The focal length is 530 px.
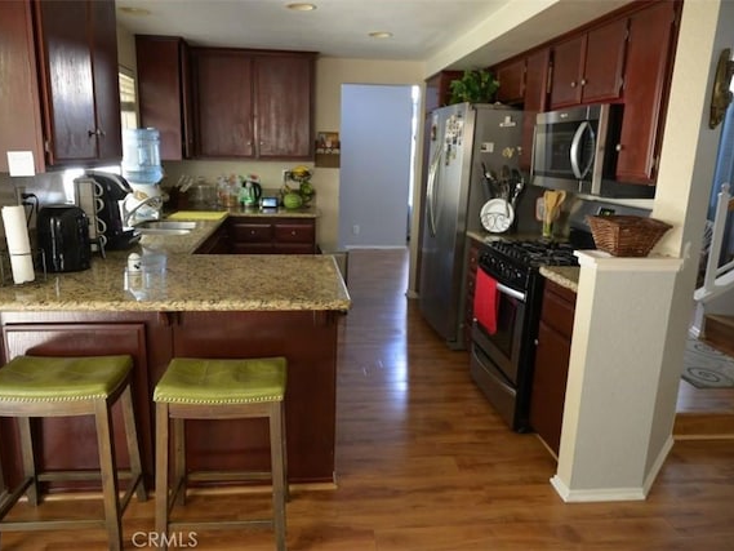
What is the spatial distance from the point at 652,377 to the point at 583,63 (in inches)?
67.2

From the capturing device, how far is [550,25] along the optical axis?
113 inches

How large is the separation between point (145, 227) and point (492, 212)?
2477 millimetres

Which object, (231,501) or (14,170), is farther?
(231,501)

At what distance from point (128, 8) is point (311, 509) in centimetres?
322

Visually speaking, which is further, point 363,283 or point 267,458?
point 363,283

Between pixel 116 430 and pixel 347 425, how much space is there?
118 cm

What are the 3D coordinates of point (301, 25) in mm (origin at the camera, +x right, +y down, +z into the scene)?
(-460, -1745, 3675)

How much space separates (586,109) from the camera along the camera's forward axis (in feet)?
9.12

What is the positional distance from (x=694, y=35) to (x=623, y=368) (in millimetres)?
1344

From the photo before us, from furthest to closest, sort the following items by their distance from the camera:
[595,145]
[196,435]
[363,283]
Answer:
1. [363,283]
2. [595,145]
3. [196,435]

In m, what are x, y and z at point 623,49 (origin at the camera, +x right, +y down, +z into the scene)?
(1.23, -1.08, 2.57)

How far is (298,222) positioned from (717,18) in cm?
341

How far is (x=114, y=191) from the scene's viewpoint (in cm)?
267

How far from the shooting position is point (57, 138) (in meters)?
1.93

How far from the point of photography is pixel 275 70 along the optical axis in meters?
4.71

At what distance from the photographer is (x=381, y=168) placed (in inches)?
303

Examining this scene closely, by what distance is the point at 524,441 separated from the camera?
278 cm

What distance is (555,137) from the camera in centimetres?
308

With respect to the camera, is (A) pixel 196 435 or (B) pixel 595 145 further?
(B) pixel 595 145

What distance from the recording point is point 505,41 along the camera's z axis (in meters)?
3.29

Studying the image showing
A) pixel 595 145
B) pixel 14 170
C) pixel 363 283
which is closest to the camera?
pixel 14 170

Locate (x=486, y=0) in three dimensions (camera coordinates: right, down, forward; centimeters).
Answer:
(66, -151, 293)
